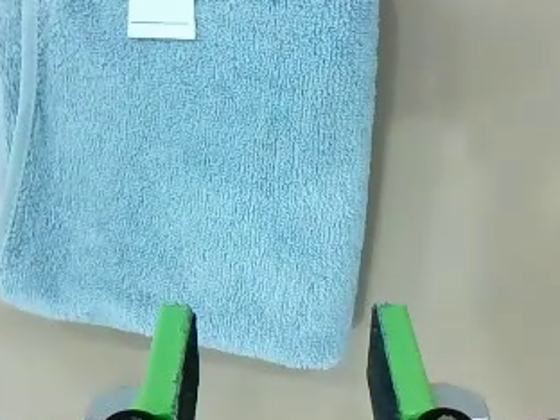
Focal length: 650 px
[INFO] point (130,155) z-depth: 26.6 centimetres
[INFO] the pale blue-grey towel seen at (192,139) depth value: 25.6 centimetres
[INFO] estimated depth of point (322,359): 25.4 centimetres
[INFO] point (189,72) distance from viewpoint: 24.9 centimetres
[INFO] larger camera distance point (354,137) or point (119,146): point (119,146)
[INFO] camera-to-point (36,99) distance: 27.0 centimetres
